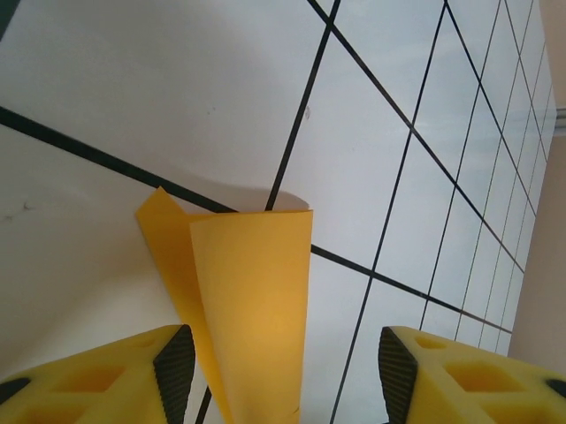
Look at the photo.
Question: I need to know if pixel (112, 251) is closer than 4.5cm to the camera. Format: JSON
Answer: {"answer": false}

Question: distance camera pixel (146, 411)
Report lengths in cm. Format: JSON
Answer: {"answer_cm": 6.6}

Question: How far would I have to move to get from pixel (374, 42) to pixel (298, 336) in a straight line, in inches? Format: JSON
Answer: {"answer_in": 6.3}

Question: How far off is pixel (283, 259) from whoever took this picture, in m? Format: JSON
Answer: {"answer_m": 0.152}

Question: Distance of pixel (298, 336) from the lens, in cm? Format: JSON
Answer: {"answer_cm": 16.7}

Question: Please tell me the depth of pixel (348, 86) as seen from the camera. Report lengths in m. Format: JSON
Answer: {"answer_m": 0.178}

